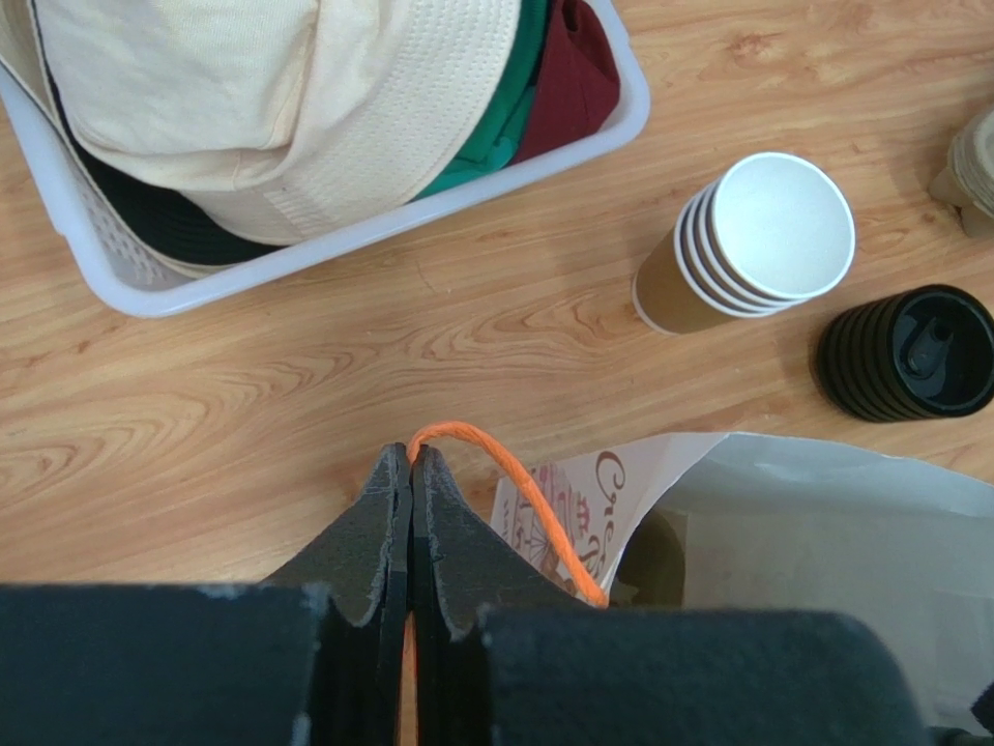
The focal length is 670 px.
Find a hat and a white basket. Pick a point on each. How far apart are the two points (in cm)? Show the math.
Hat: pixel (293, 107), depth ≈ 32.2 cm
White basket: pixel (137, 286), depth ≈ 35.3 cm
Gap across the image ≈ 12.0 cm
Depth gap = 35.3 - 32.2 = 3.1 cm
Distance = √(gap across the image² + depth gap²) = √(12.0² + 3.1²) = 12.4 cm
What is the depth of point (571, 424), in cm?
47.4
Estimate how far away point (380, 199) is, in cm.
38.7
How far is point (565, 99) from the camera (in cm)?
37.7
